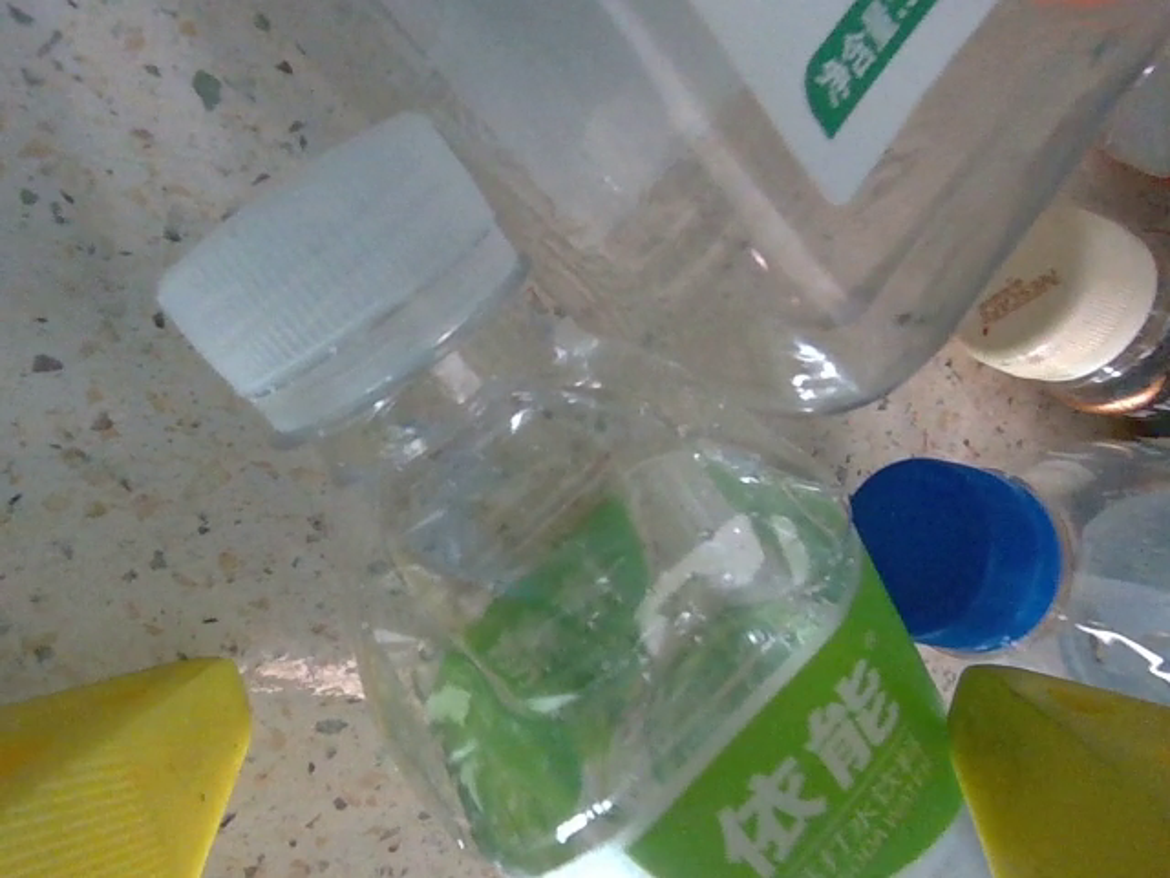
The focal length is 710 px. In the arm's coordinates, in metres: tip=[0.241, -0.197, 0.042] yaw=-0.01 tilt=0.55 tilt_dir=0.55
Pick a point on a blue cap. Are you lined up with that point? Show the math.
Blue cap: pixel (960, 551)
Where the gripper would land: (594, 699)
Gap right in the picture ≈ 0.060 m
Gap up in the picture ≈ 0.014 m
Picture right, in the arm's axes = (cos(yaw), sin(yaw)) = (cos(-0.01), sin(-0.01)) = (1.000, -0.010)
Picture up, in the arm's axes = (-sin(yaw), cos(yaw)) = (0.010, 1.000)
Move = gap right × picture right + gap up × picture up = 0.060 × (1.000, -0.010) + 0.014 × (0.010, 1.000) = (0.060, 0.013) m
Goal = tip + move = (0.241, -0.197) + (0.060, 0.013) = (0.301, -0.184) m
Length of the move = √(0.060² + 0.013²) = 0.061 m
Lined up (within 0.02 m)? 0.061 ≥ 0.02, so no
